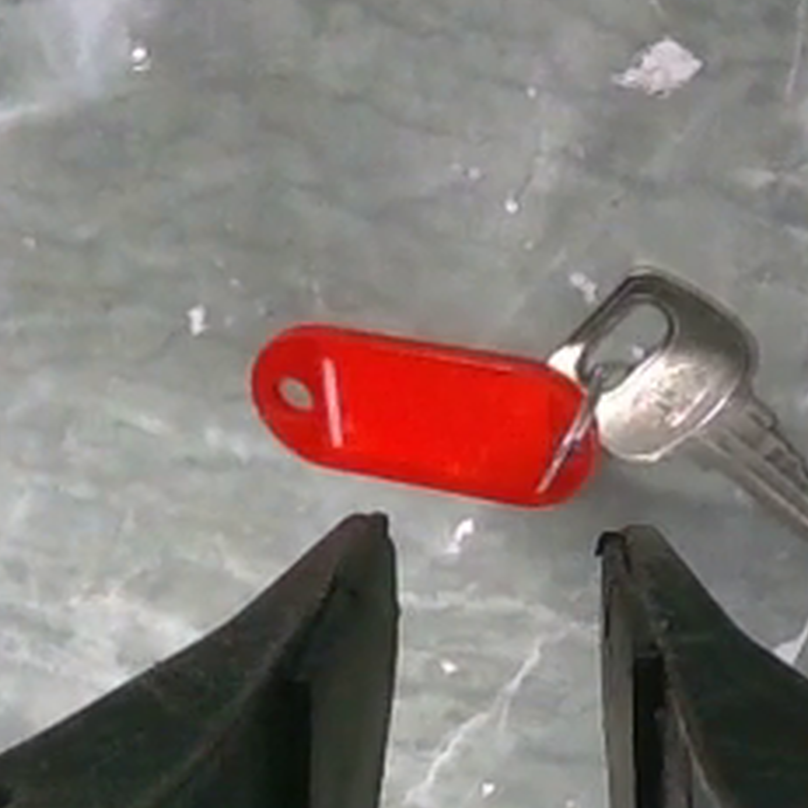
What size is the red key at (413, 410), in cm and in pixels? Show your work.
True span ≈ 4.8 cm
Edge pixels: (255, 379), (591, 446)
Apparent span = √((591 − 255)² + (446 − 379)²) = 343 px
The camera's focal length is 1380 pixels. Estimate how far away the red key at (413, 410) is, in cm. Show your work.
Distance from the camera = focal length × true span ÷ apparent span = 1380 × 4.8 ÷ 343 = 19.3 cm
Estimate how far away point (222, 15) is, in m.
0.165
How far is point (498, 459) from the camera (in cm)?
18.5
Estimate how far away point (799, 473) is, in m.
0.176
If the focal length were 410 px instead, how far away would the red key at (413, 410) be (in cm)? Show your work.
Distance from the camera = focal length × true span ÷ apparent span = 410 × 4.8 ÷ 343 = 5.7 cm
